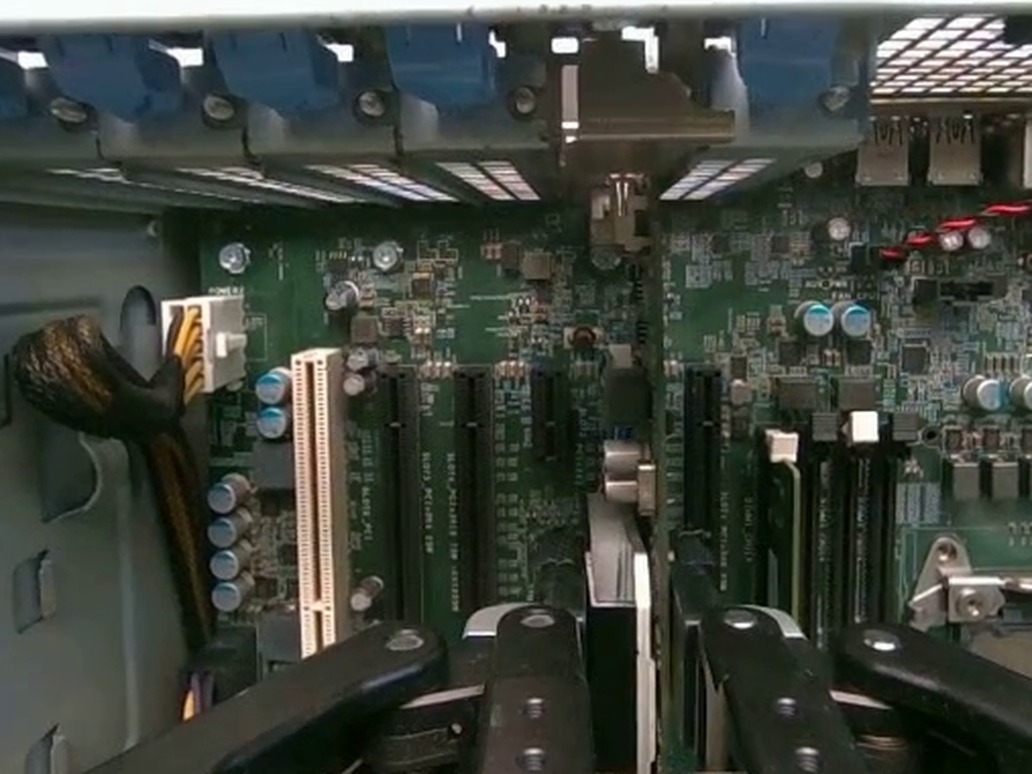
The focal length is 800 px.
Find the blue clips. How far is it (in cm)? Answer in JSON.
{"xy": [277, 68], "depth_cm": 9.3}
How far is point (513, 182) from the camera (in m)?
0.156
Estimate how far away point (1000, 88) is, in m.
0.172
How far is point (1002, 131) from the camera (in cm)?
19.5
